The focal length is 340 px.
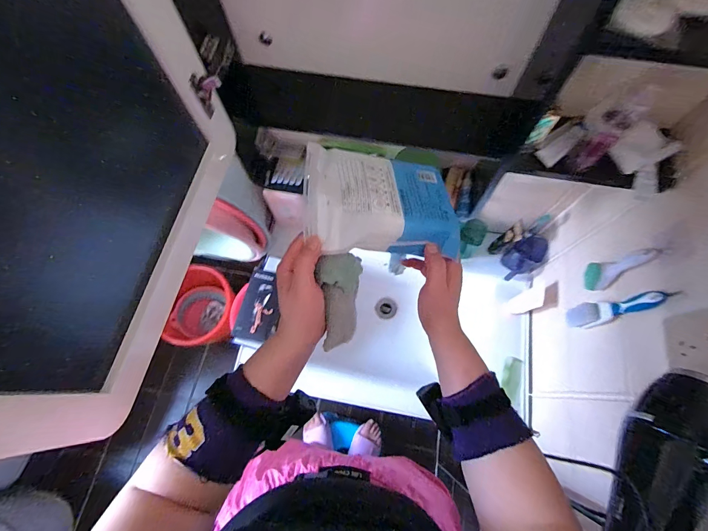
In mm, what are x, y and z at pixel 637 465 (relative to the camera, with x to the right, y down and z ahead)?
(291, 206, 350)

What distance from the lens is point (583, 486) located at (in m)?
0.568

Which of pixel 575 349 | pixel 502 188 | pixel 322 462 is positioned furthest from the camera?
pixel 502 188

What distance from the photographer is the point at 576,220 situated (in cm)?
71.3

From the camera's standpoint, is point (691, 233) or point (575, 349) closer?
point (691, 233)

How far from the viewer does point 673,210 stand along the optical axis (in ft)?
1.565

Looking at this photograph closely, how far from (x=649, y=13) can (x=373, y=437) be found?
4.523 ft

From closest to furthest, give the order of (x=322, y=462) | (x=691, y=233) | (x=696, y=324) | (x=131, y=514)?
(x=131, y=514) < (x=696, y=324) < (x=691, y=233) < (x=322, y=462)

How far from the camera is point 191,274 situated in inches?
64.35

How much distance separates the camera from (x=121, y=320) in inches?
17.41

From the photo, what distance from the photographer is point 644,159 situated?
0.467 m

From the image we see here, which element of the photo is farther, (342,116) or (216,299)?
(216,299)

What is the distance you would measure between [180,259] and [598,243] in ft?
2.350

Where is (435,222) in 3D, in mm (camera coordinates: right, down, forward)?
(92, -48, 380)

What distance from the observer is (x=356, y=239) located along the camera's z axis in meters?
0.352

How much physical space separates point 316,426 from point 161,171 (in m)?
1.221

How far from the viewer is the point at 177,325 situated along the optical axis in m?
1.600

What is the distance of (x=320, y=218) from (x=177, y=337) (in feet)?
5.007

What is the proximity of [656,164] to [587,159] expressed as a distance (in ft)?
0.298

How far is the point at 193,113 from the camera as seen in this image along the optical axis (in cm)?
43.7

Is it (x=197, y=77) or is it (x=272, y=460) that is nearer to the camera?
(x=197, y=77)

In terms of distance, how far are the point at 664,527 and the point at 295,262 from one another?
428mm

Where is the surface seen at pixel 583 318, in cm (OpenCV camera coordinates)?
(39.7, 9.2, 58.8)
